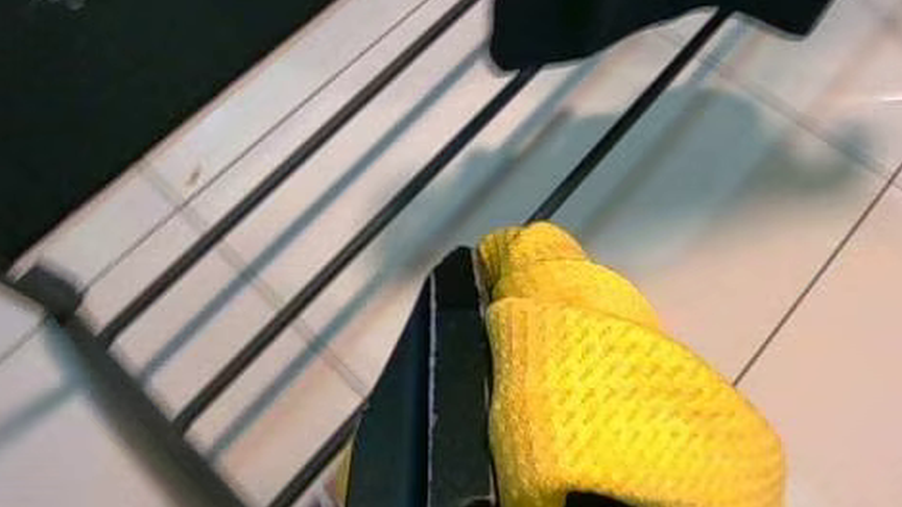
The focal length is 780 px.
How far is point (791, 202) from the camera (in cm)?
85.0
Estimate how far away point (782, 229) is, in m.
0.84
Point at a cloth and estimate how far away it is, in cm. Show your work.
Location: (605, 408)
Opposite edges: (489, 429), (762, 418)
Span in pixels = √((762 − 489)² + (429 − 418)²) = 273 px
True span ≈ 2.4 cm
Distance from the camera = focal length × true span / span in pixels = 780 × 2.4 / 273 = 6.9 cm
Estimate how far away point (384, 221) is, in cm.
84.6
